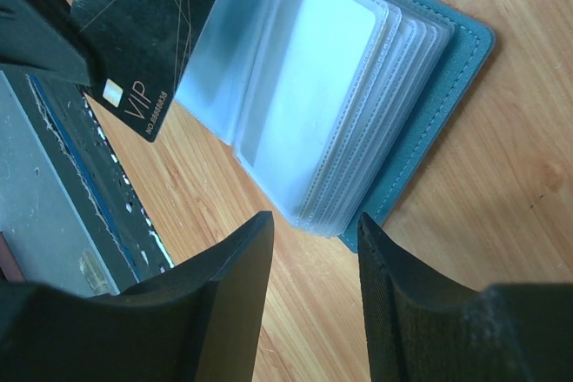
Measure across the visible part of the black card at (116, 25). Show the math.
Real span ~ 5.4 cm
Edges: (71, 6), (190, 58)
Span in the image = sqrt((190 - 71)**2 + (58 - 6)**2) = 130 px
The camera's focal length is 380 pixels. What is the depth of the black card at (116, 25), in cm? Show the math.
Distance = focal length * real span / span in the image = 380 * 5.4 / 130 = 15.8 cm
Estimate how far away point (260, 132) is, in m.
0.17
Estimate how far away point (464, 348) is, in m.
0.04
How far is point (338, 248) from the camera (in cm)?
18.4
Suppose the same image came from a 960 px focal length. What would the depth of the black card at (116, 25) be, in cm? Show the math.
Distance = focal length * real span / span in the image = 960 * 5.4 / 130 = 39.9 cm
